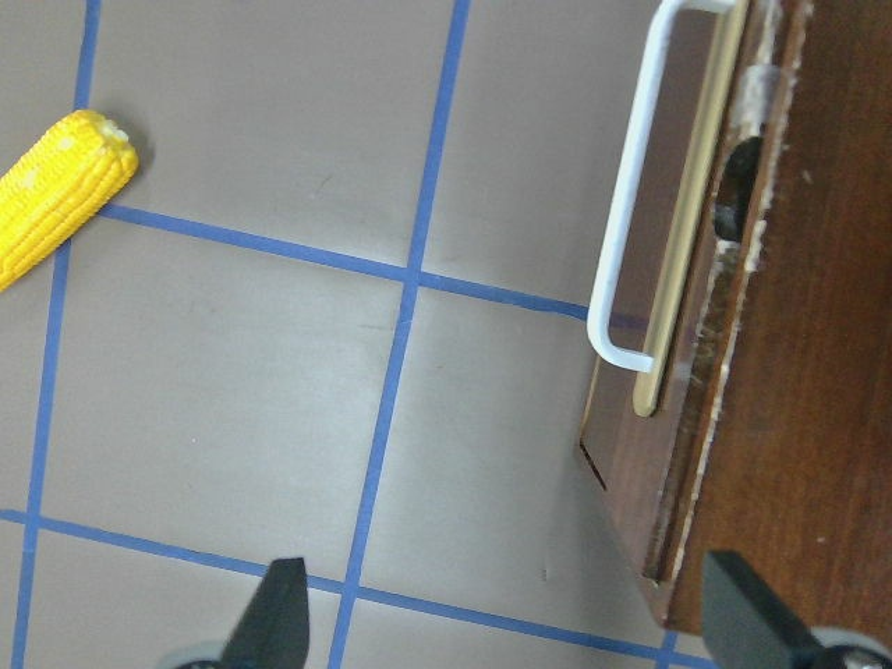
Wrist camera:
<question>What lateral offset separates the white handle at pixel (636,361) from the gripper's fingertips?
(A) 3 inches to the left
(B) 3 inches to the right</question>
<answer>(B) 3 inches to the right</answer>
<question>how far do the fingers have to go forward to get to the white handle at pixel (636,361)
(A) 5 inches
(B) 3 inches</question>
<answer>(A) 5 inches</answer>
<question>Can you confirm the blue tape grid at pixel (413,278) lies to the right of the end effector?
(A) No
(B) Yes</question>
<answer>(A) No</answer>
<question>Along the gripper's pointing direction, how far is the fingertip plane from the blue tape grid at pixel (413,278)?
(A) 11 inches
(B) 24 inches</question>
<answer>(A) 11 inches</answer>
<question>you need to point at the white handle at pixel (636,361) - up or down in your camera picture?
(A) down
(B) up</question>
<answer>(B) up</answer>
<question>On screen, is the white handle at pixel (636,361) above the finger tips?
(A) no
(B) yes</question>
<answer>(B) yes</answer>
